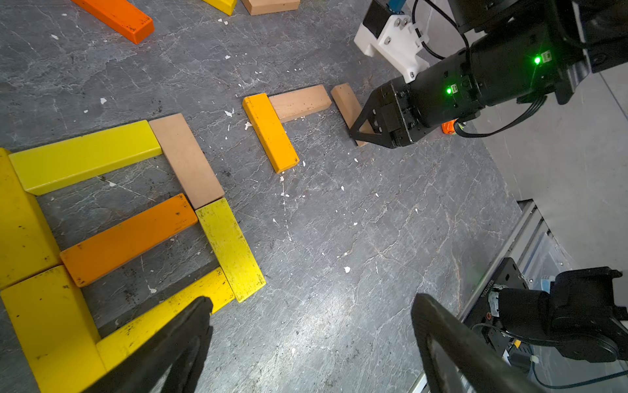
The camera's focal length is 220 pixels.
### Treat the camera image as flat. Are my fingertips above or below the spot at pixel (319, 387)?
above

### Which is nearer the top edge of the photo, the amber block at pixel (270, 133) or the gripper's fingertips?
the amber block at pixel (270, 133)

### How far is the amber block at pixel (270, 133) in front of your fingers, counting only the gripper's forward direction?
~19.2 cm

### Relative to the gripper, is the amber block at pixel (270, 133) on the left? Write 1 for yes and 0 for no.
1

